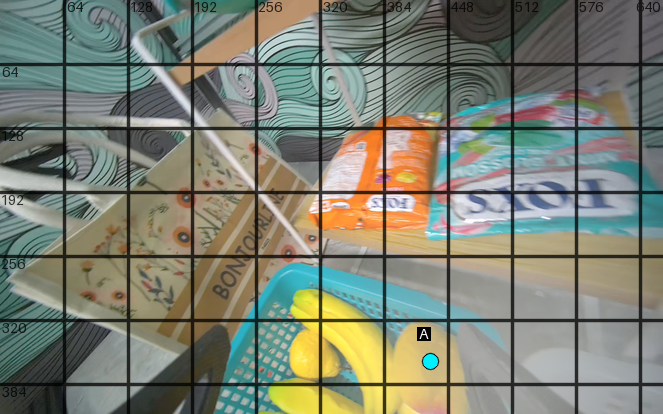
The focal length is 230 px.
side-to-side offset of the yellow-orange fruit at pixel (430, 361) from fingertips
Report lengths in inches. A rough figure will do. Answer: Right 3 inches.
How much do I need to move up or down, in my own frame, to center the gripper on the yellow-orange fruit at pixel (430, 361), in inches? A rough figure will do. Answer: Down 4 inches.
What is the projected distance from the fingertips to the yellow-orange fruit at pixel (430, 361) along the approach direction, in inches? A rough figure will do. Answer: 2 inches.
